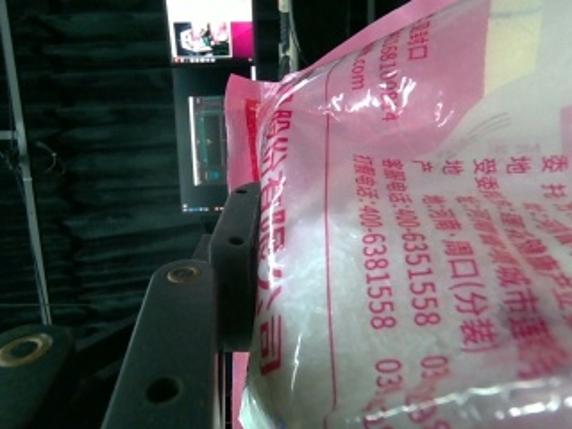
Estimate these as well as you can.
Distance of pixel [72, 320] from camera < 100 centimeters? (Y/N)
N

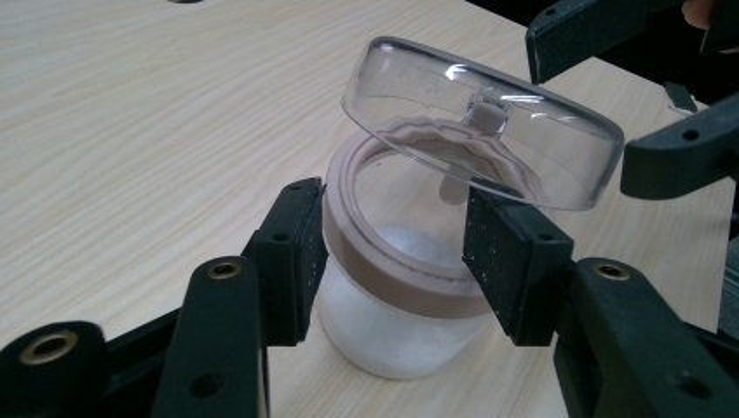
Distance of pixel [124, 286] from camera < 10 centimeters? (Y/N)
N

